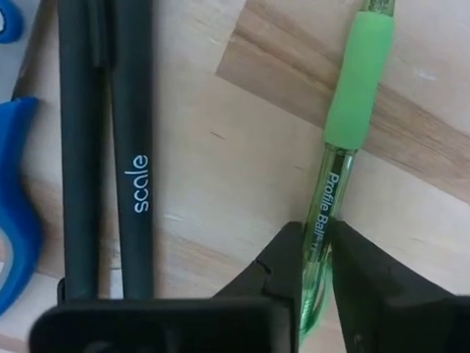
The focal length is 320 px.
in-plane offset from the gripper's centerline to the scissors handle - 9 cm left; 1 cm up
Fingers up or down in cam image for the green pen - up
lateral correction for the green pen - 1 cm right
